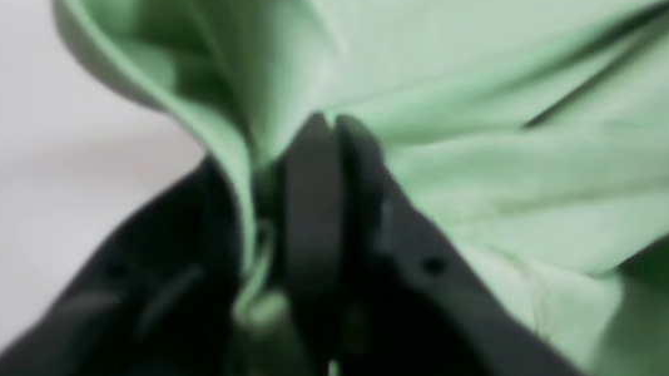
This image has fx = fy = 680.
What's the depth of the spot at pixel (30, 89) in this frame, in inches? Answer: 15.5 inches
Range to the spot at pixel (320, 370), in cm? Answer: 9.8 centimeters
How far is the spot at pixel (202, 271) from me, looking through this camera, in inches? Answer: 3.5 inches
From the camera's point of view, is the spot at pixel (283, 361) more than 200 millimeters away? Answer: no
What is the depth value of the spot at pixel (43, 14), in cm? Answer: 40.7 centimeters
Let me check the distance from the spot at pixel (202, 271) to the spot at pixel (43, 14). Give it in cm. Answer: 37.6 centimeters
